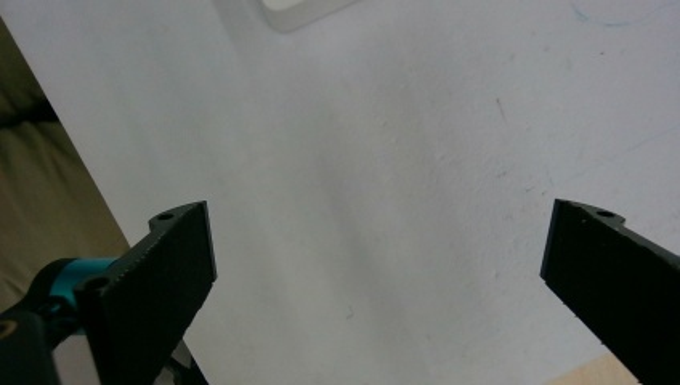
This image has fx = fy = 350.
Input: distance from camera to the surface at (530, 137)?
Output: 0.214 m
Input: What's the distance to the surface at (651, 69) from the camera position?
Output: 0.214 m
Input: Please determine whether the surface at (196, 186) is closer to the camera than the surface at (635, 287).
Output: no
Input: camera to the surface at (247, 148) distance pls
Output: 0.204 m
